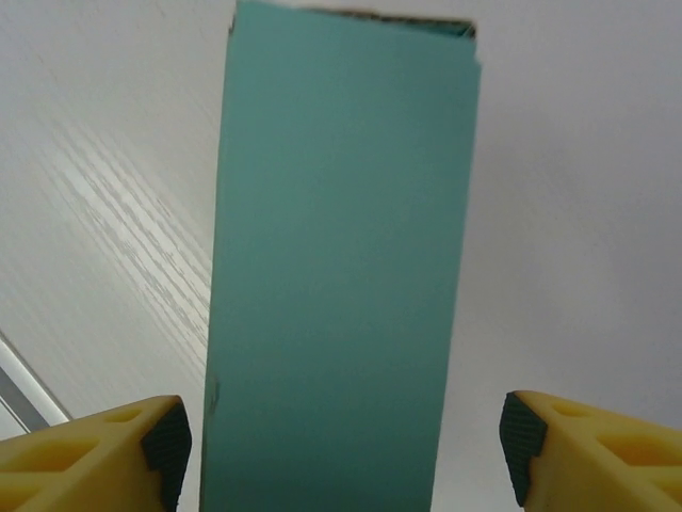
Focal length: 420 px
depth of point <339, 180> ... 6.5 centimeters
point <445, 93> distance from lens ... 6.5 centimeters
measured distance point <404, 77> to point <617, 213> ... 15.2 centimeters
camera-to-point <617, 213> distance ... 17.4 centimeters
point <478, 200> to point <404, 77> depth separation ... 10.8 centimeters
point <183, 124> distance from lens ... 16.9 centimeters
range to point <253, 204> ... 6.5 centimeters
